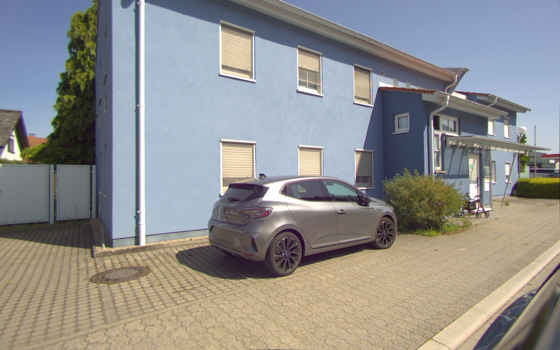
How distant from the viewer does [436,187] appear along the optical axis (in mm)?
7315

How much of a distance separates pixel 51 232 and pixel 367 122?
9.85 metres

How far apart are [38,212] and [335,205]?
32.0ft

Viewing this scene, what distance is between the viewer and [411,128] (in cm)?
957

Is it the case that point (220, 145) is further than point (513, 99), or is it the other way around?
point (513, 99)

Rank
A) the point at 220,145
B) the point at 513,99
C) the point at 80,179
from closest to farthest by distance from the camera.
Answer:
1. the point at 220,145
2. the point at 80,179
3. the point at 513,99

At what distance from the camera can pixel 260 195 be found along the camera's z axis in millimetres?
4262

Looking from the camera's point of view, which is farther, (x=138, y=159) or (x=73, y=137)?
(x=73, y=137)

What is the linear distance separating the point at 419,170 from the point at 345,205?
18.1ft

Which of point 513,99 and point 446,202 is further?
point 513,99

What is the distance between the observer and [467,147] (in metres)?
10.7

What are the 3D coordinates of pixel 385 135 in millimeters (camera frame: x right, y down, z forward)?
(3882, -1242, 10333)

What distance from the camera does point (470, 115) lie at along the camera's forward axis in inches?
430

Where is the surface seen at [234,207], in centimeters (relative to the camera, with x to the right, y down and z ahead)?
(-62, 52, 432)

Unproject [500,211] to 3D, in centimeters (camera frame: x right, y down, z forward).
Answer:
(872, 148, 1124)

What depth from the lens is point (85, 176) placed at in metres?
10.00

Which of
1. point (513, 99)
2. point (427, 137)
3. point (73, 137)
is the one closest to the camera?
point (427, 137)

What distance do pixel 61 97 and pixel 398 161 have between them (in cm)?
1520

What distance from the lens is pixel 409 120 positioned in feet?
31.8

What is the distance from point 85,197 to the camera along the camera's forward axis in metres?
10.00

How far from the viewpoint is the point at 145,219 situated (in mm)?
5816

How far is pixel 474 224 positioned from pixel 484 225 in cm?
35

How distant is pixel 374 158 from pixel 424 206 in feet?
10.1
